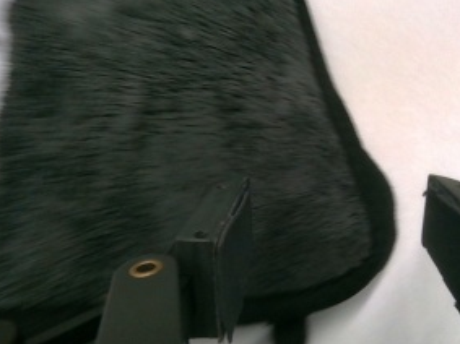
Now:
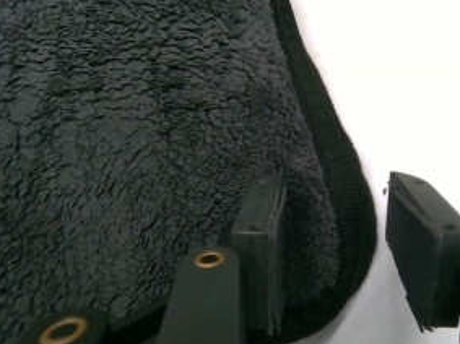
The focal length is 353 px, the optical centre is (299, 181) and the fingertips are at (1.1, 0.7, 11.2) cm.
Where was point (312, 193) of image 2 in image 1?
[345, 194]
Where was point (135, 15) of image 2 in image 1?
[203, 55]
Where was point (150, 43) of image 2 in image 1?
[216, 76]
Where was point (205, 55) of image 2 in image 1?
[259, 87]
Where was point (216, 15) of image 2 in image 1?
[266, 57]
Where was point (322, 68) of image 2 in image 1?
[348, 100]
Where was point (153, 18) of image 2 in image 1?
[217, 58]
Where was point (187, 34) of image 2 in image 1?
[244, 71]
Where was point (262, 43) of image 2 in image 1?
[302, 79]
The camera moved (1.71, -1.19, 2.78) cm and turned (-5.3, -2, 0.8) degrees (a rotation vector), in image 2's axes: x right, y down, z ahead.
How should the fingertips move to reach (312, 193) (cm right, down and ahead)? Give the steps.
Same point in image 1: (345, 194)
Lens distortion: small
With the camera's turn undone = (345, 194) rotated by (5.3, 2, -0.8) degrees = (358, 161)
Parallax in x = 358 - 312 = 46 px
Pixels from centre = 358 - 299 = 59 px
Depth = (focal length * move right - pixels from centre * move ahead) / parallax = (353 * 1.71 - 59 * 2.78) / 46 = (603.63 - 164.02) / 46 = 439.61 / 46 = 9.6 cm
Right of the camera = (x - centre x) * depth / focal length = (312 - 299) * 9.6 / 353 = 0.4 cm
Down from the camera = (y - centre y) * depth / focal length = (193 - 181) * 9.6 / 353 = 0.3 cm
From the fingertips = (right, down, depth) - fingertips = (0.4, 0.3, 9.6) - (1.1, 0.7, 11.2) = (-0.7, -0.4, -1.6) cm
If I closed now, would that point be between the fingertips? yes
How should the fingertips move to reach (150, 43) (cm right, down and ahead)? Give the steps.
Same point in image 1: (216, 76)
Lens distortion: small
With the camera's turn undone = (216, 76) rotated by (5.3, 2, -0.8) degrees = (225, 41)
Parallax in x = 225 - 150 = 75 px
Pixels from centre = 225 - 299 = -74 px
Depth = (focal length * move right - pixels from centre * move ahead) / parallax = (353 * 1.71 - (-74) * 2.78) / 75 = (603.63 - (-205.72)) / 75 = 809.35 / 75 = 10.8 cm
Right of the camera = (x - centre x) * depth / focal length = (150 - 299) * 10.8 / 353 = -4.6 cm
Down from the camera = (y - centre y) * depth / focal length = (43 - 181) * 10.8 / 353 = -4.2 cm
From the fingertips = (right, down, depth) - fingertips = (-4.6, -4.2, 10.8) - (1.1, 0.7, 11.2) = (-5.7, -4.9, -0.4) cm
If I closed now, would that point be between the fingertips? no
